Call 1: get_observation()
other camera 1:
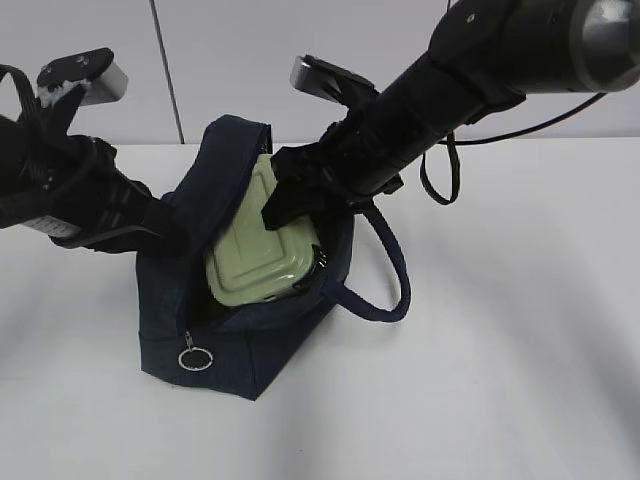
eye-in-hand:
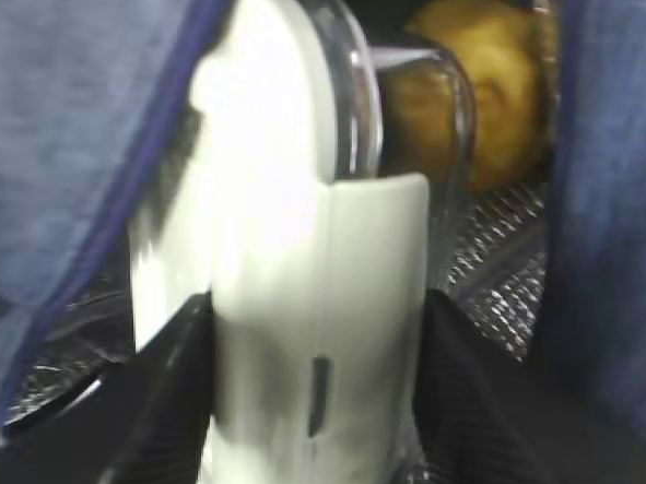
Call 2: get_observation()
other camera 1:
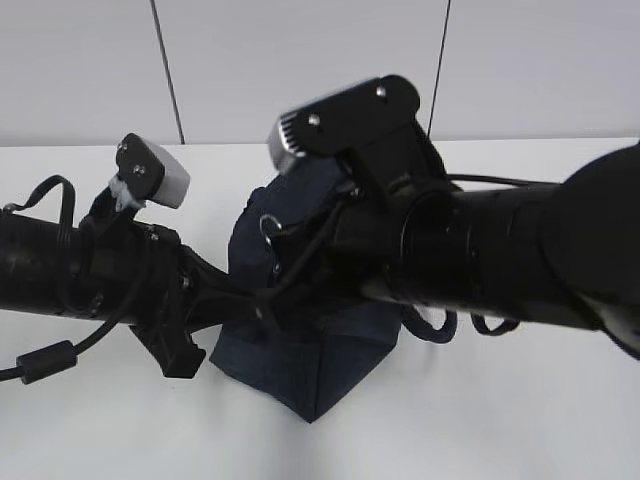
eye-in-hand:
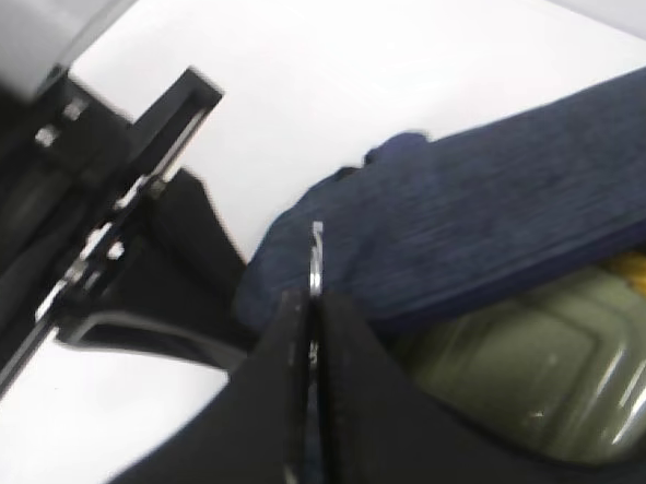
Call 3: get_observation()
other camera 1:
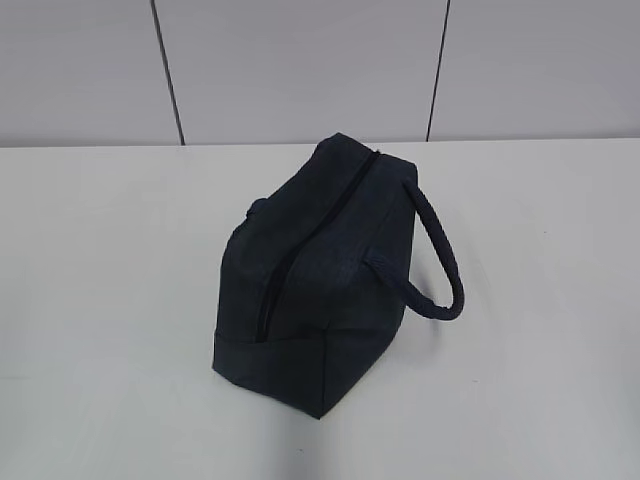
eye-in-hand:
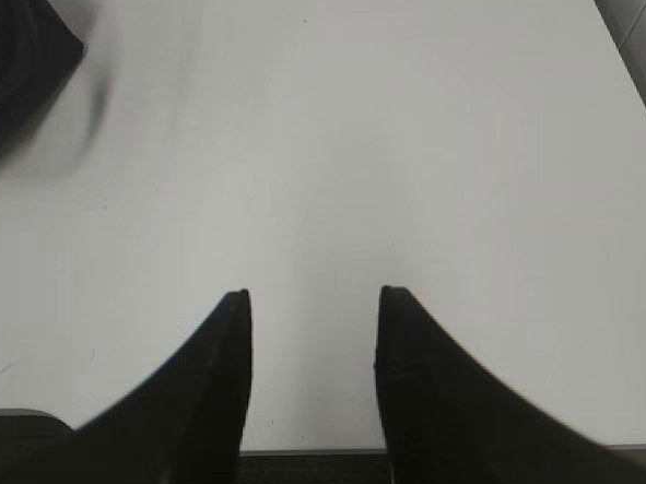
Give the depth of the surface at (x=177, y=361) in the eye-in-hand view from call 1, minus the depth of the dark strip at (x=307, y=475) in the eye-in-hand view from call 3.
-22.2 cm
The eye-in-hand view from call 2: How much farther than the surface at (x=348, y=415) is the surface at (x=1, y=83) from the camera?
8.0 cm
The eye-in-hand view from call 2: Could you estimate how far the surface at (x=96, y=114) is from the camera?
18.0 cm
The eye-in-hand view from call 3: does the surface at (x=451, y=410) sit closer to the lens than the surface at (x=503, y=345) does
Yes
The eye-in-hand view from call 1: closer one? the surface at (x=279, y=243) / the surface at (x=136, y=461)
The surface at (x=136, y=461)
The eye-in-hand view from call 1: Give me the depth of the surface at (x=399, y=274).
9.5 cm
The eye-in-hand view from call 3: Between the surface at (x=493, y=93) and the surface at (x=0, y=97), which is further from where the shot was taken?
The surface at (x=493, y=93)
